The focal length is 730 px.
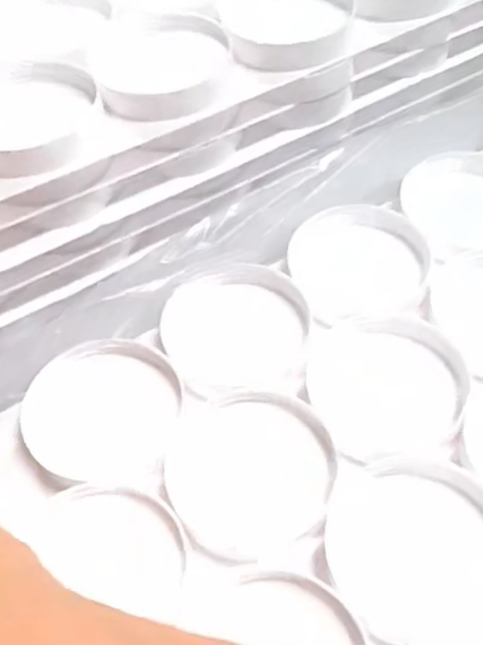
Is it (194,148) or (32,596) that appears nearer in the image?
(32,596)

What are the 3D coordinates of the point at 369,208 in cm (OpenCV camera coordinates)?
(7.4, -6.6, 42.5)

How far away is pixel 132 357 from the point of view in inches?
14.87

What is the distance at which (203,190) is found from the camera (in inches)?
16.74

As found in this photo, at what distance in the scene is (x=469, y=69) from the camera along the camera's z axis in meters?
0.477

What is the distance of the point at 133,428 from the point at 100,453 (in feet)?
0.066

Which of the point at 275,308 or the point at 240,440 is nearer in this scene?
the point at 240,440

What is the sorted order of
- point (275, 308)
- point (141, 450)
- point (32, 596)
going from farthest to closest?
point (275, 308) → point (141, 450) → point (32, 596)

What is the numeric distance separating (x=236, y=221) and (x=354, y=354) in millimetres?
103

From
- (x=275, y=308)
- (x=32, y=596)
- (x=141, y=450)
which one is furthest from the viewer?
(x=275, y=308)

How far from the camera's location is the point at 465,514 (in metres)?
0.324

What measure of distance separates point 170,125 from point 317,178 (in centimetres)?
9.2

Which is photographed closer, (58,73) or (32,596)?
(32,596)

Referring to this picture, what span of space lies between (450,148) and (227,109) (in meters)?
0.144

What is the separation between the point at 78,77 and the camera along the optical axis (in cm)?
39.6

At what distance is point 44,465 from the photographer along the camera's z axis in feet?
1.099

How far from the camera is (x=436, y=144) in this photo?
44.0cm

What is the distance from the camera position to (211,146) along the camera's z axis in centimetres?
40.8

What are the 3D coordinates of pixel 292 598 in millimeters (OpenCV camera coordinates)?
(21, 115, 302)

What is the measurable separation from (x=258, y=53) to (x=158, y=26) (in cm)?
6.6

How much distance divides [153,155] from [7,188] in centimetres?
7.9

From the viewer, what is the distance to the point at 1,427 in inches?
14.51

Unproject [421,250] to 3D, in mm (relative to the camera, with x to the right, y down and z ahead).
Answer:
(101, -40, 408)
